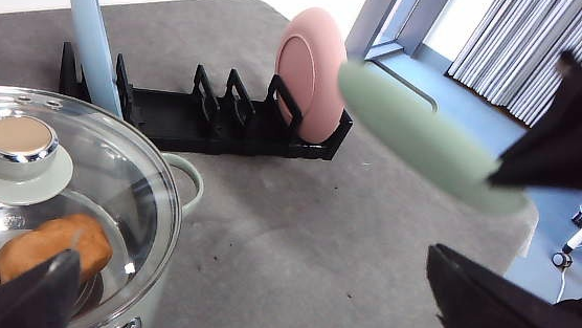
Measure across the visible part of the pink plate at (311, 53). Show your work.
Physical size ~ 19.1 cm
Opposite edges: (306, 140), (314, 7)
Apparent size = sqrt((314 - 306)**2 + (140 - 7)**2) = 133 px
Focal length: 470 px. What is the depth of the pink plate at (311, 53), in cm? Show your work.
Distance = focal length * physical size / apparent size = 470 * 19.1 / 133 = 67.5 cm
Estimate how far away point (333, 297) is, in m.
0.555
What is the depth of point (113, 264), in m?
0.422
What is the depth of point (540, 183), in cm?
34.6
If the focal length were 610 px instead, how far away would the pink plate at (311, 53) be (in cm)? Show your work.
Distance = focal length * physical size / apparent size = 610 * 19.1 / 133 = 87.6 cm
